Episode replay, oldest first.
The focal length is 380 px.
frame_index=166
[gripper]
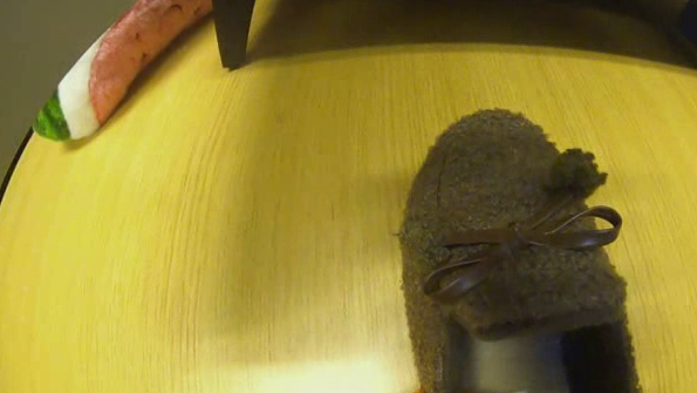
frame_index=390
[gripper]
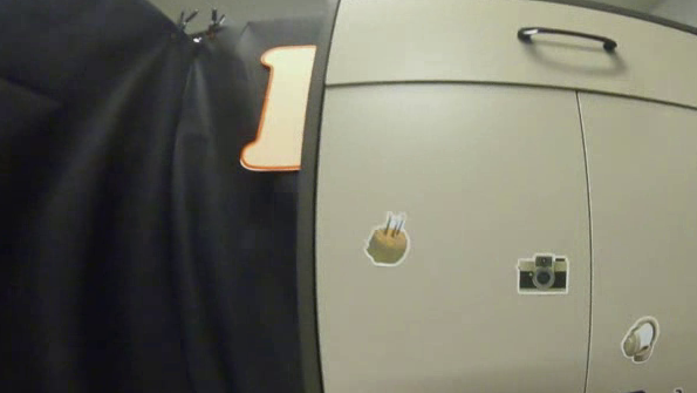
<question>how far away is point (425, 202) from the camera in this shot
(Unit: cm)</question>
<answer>31.0 centimeters</answer>
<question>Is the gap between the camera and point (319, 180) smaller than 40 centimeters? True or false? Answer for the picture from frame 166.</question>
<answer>true</answer>
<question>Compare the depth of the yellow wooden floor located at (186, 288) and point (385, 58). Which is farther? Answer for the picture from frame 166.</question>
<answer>point (385, 58)</answer>
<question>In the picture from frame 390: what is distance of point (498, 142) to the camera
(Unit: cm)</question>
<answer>30.8 centimeters</answer>
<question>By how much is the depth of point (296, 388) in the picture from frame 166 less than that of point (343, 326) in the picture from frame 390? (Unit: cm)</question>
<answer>14.1 centimeters</answer>
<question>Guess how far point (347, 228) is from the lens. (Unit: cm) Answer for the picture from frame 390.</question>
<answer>31.9 centimeters</answer>
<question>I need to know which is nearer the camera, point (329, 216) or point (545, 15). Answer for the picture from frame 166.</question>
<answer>point (329, 216)</answer>
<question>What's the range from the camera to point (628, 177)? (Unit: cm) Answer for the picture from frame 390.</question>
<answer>27.4 centimeters</answer>
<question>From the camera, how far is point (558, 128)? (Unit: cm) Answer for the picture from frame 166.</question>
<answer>22.2 centimeters</answer>
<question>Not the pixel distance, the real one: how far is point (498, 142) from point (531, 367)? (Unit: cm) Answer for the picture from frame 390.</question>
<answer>23.0 centimeters</answer>
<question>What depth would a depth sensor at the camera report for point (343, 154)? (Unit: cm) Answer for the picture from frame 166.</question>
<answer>23.7 centimeters</answer>
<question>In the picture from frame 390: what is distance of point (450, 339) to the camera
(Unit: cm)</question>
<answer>28.1 centimeters</answer>
